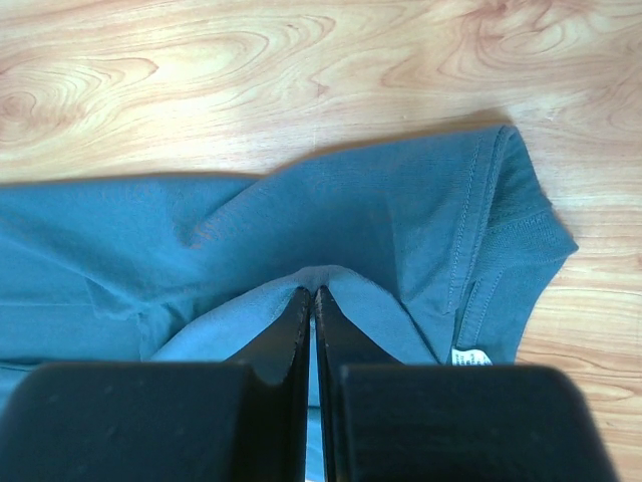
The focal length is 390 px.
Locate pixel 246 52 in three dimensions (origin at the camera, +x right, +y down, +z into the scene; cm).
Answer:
(-3.3, -8.8, 18.2)

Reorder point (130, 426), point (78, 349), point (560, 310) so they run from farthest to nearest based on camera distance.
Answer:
1. point (78, 349)
2. point (560, 310)
3. point (130, 426)

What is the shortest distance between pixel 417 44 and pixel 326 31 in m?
0.040

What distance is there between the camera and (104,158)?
0.755 feet

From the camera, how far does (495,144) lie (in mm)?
148

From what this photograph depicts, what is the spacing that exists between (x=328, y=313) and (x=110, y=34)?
0.613 feet

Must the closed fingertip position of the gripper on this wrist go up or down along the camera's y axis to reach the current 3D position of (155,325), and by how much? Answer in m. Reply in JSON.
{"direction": "down", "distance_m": 0.041}

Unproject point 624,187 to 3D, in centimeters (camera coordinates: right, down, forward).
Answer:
(13.2, -2.2, 16.5)

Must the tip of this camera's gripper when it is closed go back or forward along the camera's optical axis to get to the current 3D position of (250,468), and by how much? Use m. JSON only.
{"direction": "back", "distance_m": 0.110}

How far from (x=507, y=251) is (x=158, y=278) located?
0.205 metres

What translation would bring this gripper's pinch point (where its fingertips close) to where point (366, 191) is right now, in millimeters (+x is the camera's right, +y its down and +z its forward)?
(24, -43, 33)

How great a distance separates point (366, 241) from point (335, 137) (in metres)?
0.053

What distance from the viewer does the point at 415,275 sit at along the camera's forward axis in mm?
187

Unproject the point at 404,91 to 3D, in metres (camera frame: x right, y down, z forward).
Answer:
(0.039, -0.065, 0.171)

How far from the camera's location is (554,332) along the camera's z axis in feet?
0.666

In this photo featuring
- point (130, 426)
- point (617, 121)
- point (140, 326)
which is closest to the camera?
point (130, 426)

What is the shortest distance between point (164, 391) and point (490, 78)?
173 mm

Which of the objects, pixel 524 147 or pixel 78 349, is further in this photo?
pixel 78 349

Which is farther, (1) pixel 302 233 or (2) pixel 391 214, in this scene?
(1) pixel 302 233

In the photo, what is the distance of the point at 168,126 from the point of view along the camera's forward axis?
21.0 centimetres

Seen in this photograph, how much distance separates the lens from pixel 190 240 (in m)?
0.220

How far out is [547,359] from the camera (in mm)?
211

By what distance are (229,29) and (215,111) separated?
0.039 m

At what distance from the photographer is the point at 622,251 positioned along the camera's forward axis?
176 millimetres

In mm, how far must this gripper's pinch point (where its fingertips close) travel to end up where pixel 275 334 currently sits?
57

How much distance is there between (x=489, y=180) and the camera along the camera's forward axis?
15.0 centimetres

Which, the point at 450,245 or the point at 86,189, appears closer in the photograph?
the point at 450,245
